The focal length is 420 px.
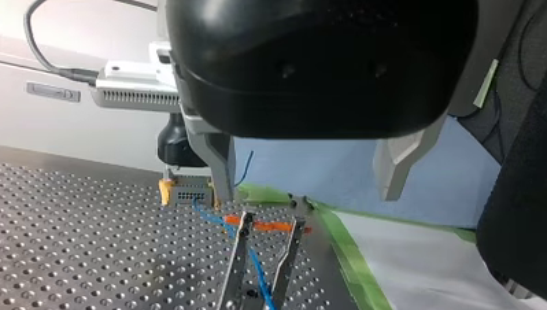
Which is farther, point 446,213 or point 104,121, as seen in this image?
point 104,121

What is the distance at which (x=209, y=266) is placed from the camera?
17.25 inches

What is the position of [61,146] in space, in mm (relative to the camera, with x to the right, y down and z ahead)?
(-523, -22, 1035)

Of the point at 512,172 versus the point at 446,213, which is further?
the point at 446,213

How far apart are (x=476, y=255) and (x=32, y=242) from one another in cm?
64.7

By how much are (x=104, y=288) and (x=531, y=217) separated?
0.603m

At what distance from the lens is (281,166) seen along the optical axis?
2.635 feet

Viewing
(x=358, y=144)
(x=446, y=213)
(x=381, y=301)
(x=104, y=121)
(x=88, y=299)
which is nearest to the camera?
(x=88, y=299)

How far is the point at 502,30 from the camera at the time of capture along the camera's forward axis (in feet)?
3.331

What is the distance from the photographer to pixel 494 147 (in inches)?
40.38

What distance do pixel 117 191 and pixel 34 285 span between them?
214mm

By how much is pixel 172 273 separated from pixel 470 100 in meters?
0.978

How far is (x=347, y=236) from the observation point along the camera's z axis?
594 mm

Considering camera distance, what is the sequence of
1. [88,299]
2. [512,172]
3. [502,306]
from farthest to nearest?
[512,172] > [502,306] > [88,299]

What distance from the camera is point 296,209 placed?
2.125 feet

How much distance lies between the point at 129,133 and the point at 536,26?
98.8 cm

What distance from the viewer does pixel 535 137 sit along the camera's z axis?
0.653 meters

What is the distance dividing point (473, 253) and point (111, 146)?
84.4 cm

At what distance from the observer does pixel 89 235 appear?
0.438m

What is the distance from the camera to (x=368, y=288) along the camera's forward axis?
0.474 m

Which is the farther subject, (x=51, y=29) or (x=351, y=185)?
(x=51, y=29)

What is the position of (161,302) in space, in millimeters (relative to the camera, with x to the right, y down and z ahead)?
(-99, 130, 364)

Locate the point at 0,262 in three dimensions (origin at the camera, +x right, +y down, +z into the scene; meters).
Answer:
(-0.239, 0.094, 0.363)
